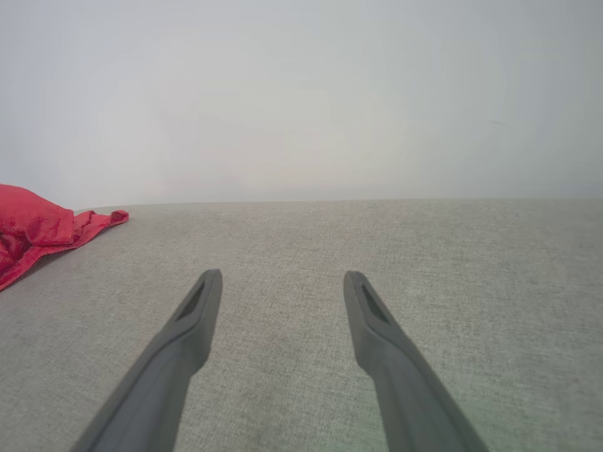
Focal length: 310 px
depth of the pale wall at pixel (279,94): 436mm
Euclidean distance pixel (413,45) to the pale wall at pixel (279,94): 178mm
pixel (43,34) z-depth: 471mm
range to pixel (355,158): 453mm
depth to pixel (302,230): 282mm
